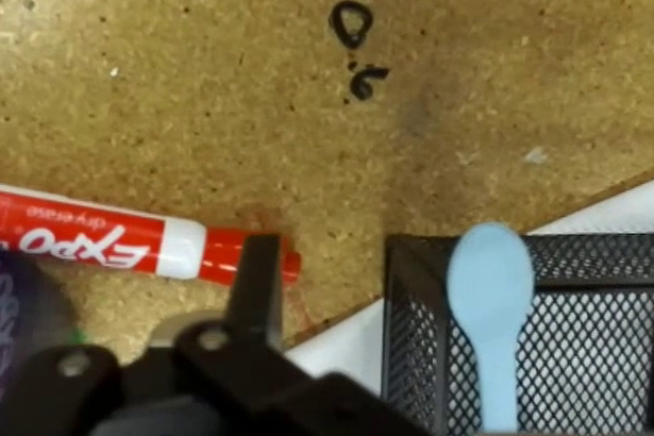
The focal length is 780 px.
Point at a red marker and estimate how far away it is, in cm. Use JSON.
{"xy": [46, 220], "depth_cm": 20.2}
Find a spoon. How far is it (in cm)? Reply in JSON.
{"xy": [489, 292], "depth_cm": 16.1}
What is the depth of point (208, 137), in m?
0.223
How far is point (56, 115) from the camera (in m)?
0.215
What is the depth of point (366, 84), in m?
0.231
